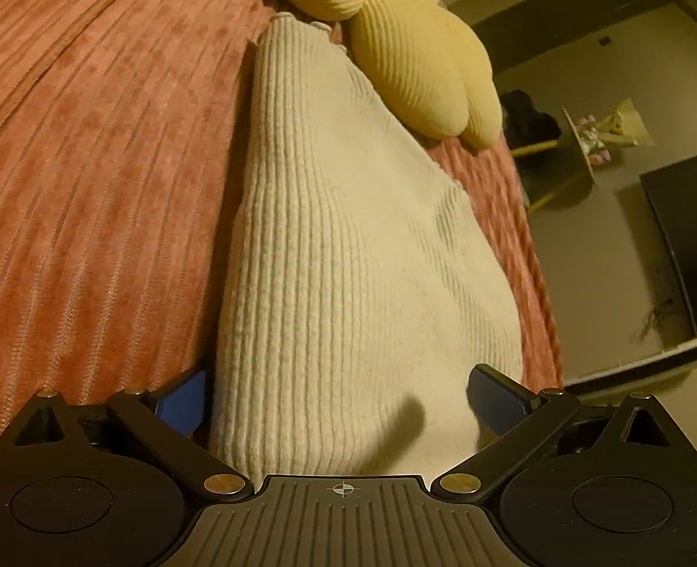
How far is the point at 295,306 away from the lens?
133 millimetres

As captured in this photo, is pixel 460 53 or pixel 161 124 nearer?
pixel 161 124

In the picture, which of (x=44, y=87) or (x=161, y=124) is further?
(x=161, y=124)

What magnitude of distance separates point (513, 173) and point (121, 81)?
2.093ft

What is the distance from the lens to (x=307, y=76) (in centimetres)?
18.7

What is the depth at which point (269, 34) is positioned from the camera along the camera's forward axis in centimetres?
19.3

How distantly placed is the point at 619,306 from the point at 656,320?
205mm

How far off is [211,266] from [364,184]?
8.9 centimetres

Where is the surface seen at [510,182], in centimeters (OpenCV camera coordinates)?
(25.1, -15.4, 56.8)

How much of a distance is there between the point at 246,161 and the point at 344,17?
206mm

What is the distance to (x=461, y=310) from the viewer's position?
226mm

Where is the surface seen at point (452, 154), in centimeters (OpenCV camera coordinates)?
(10.9, -13.4, 39.5)

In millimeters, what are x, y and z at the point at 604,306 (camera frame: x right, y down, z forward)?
(1229, 117, 1643)

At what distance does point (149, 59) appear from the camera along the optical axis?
0.482 ft

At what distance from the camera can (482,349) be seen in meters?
0.227

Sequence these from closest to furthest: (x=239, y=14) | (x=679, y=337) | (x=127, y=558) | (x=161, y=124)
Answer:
1. (x=127, y=558)
2. (x=161, y=124)
3. (x=239, y=14)
4. (x=679, y=337)

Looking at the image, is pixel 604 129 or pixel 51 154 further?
pixel 604 129

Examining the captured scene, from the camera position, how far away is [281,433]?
0.115m

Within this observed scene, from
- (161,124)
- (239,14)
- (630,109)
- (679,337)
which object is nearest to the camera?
(161,124)

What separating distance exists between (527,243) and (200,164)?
19.88 inches

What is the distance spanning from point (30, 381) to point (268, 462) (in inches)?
2.95

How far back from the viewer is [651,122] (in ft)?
5.564

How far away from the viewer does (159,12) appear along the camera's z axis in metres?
0.156
